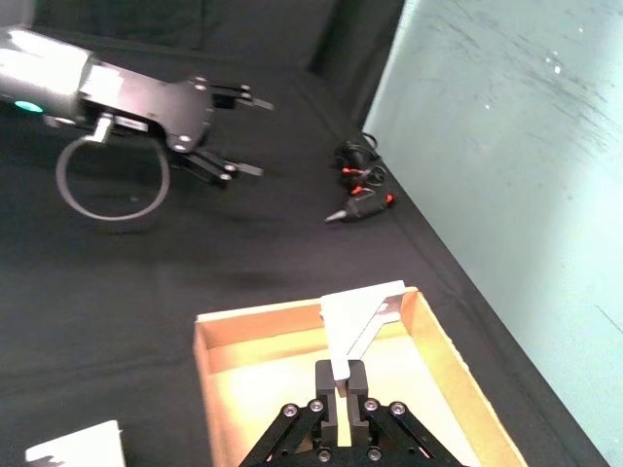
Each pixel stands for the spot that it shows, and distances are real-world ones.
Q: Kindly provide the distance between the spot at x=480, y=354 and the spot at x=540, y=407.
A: 66 millimetres
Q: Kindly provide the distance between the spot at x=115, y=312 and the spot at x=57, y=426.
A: 85 millimetres
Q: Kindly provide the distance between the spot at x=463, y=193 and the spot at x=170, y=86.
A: 651 millimetres
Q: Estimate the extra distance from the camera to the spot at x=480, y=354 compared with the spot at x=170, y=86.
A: 58 millimetres
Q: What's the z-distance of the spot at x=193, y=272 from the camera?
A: 345 millimetres
